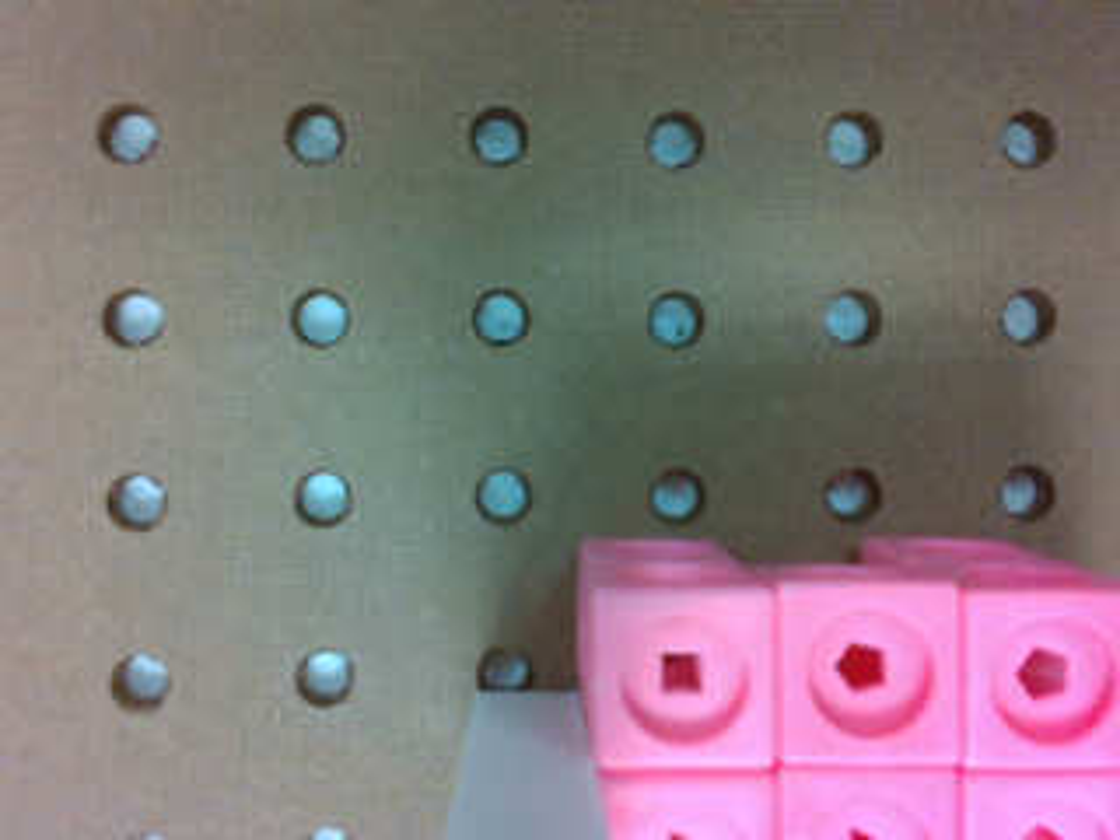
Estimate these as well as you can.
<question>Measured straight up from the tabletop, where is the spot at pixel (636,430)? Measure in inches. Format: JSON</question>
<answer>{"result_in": 0.0}</answer>
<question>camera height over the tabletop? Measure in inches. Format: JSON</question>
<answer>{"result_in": 6.0}</answer>
